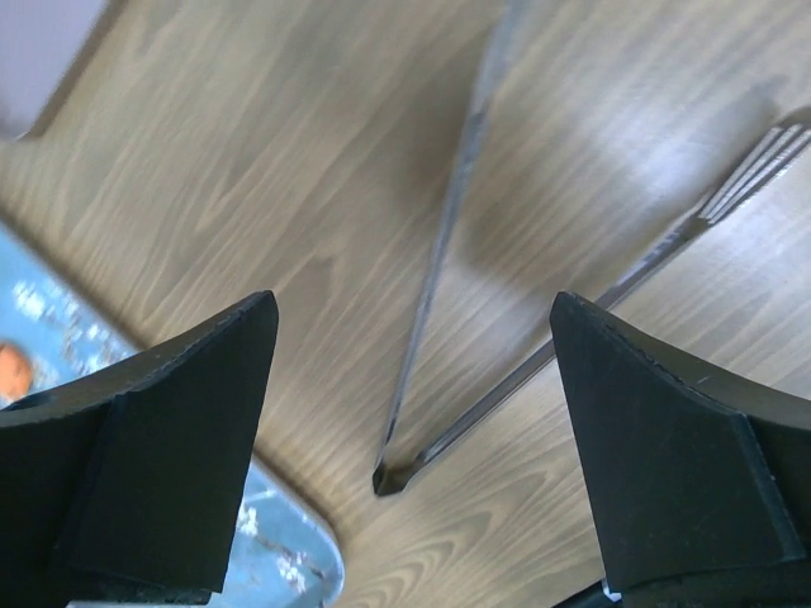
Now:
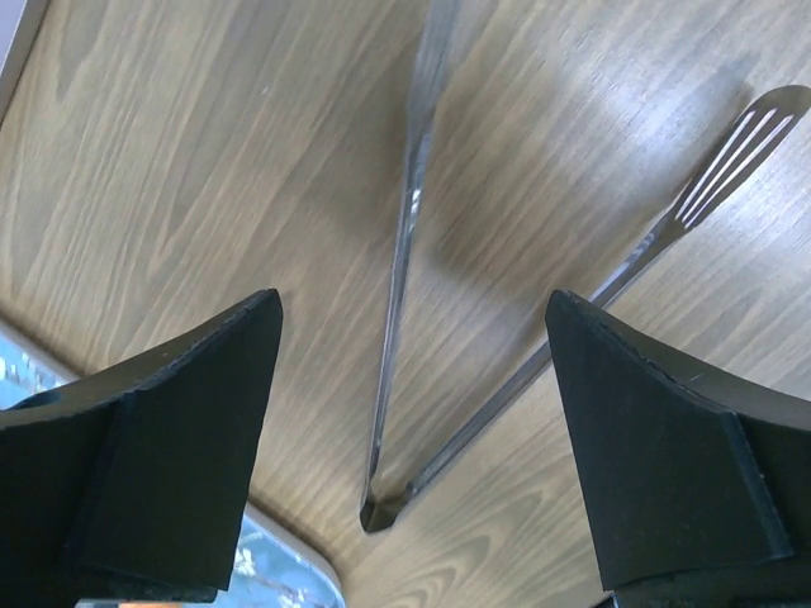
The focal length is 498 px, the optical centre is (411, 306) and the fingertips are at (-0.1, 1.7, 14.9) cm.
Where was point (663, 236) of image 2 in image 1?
[687, 233]
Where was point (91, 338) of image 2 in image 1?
[131, 287]
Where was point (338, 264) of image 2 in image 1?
[382, 234]
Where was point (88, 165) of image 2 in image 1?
[156, 120]
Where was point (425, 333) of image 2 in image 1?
[454, 308]
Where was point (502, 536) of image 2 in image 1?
[503, 513]
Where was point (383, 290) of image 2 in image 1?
[421, 263]
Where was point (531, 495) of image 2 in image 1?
[535, 475]
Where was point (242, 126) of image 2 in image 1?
[309, 97]
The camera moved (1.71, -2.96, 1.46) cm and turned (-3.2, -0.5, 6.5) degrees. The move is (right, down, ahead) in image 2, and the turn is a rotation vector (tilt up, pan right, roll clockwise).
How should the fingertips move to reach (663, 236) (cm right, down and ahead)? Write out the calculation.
Match in image 1: (687, 233)
Lens distortion: small
Corrected for the turn = (687, 233) rotated by (3.2, 0.5, -6.5) degrees = (684, 172)
Disparity in y = 172 - 236 = -64 px
Pixels from centre = 172 - 306 = -134 px
Depth = (focal length × move down - pixels from centre × move ahead) / disparity = (498 × (-2.96) - (-134) × 1.46) / (-64) = (-1474.08 - (-195.64)) / (-64) = -1278.44 / (-64) = 20.0 cm
Right of the camera = (x - centre x) × depth / focal length = (663 - 411) × 20.0 / 498 = 10.1 cm
Down from the camera = (y - centre y) × depth / focal length = (236 - 306) × 20.0 / 498 = -2.8 cm
From the fingertips = (right, down, depth) - fingertips = (10.1, -2.8, 20.0) - (-0.1, 1.7, 14.9) = (10.2, -4.5, 5.1) cm
Would the fingertips close on that exact spot? no
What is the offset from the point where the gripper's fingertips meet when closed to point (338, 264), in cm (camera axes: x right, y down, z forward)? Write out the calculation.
Match in image 1: (382, 234)
Lens distortion: small
Corrected for the turn = (382, 234) rotated by (3.2, 0.5, -6.5) degrees = (376, 209)
Disparity in y = 209 - 264 = -55 px
Pixels from centre = 209 - 306 = -97 px
Depth = (focal length × move down - pixels from centre × move ahead) / disparity = (498 × (-2.96) - (-97) × 1.46) / (-55) = (-1474.08 - (-141.62)) / (-55) = -1332.46 / (-55) = 24.2 cm
Right of the camera = (x - centre x) × depth / focal length = (338 - 411) × 24.2 / 498 = -3.5 cm
Down from the camera = (y - centre y) × depth / focal length = (264 - 306) × 24.2 / 498 = -2.0 cm
From the fingertips = (right, down, depth) - fingertips = (-3.5, -2.0, 24.2) - (-0.1, 1.7, 14.9) = (-3.4, -3.7, 9.3) cm
Would the fingertips close on that exact spot? no
